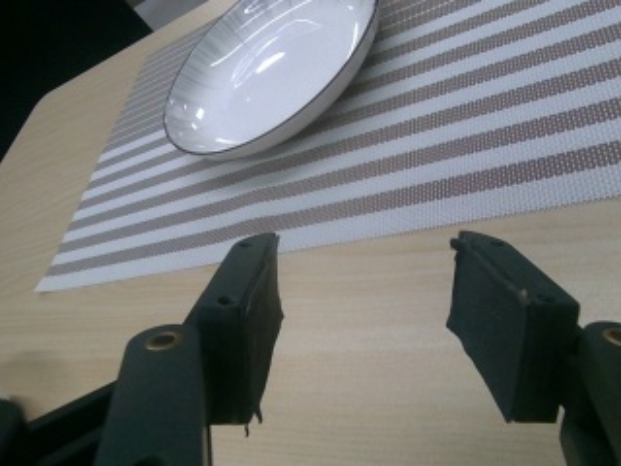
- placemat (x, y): [499, 127]
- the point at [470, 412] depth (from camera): 15.3 cm
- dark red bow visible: NO
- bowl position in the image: [270, 68]
